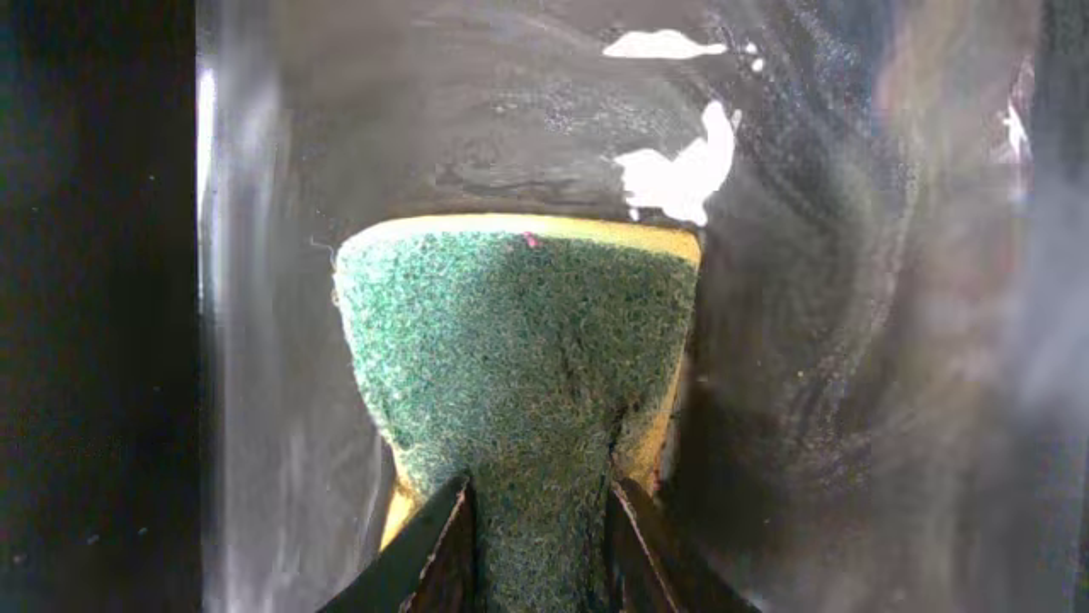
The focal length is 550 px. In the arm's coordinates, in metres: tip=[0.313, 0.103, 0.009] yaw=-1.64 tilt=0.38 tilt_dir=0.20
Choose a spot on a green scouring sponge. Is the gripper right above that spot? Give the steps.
Green scouring sponge: at (518, 341)
Going straight down, the gripper lands at: (538, 507)
Offset right in the picture ≈ -0.004 m
Offset up in the picture ≈ 0.029 m
Picture right, in the arm's axes = (cos(yaw), sin(yaw)) = (cos(-1.64), sin(-1.64)) = (-0.069, -0.998)
Picture up, in the arm's axes = (-sin(yaw), cos(yaw)) = (0.998, -0.069)
Move = offset right · picture right + offset up · picture up = -0.004 · (-0.069, -0.998) + 0.029 · (0.998, -0.069) = (0.029, 0.002) m
Target = tip + move = (0.313, 0.103) + (0.029, 0.002) = (0.342, 0.105) m
Distance to move = √(0.029² + 0.002²) = 0.029 m
Lined up (within 0.02 m)? 0.029 ≥ 0.02, so no
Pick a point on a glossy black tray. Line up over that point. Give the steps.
Glossy black tray: at (853, 424)
Going straight down, the gripper lands at: (538, 507)
Offset right in the picture ≈ 0.057 m
Offset up in the picture ≈ 0.012 m
Picture right, in the arm's axes = (cos(yaw), sin(yaw)) = (cos(-1.64), sin(-1.64)) = (-0.069, -0.998)
Picture up, in the arm's axes = (-sin(yaw), cos(yaw)) = (0.998, -0.069)
Move = offset right · picture right + offset up · picture up = 0.057 · (-0.069, -0.998) + 0.012 · (0.998, -0.069) = (0.008, -0.058) m
Target = tip + move = (0.313, 0.103) + (0.008, -0.058) = (0.321, 0.045) m
Distance to move = √(0.008² + (-0.058)²) = 0.059 m
Lined up before the move (within 0.02 m)? 0.059 ≥ 0.02, so no
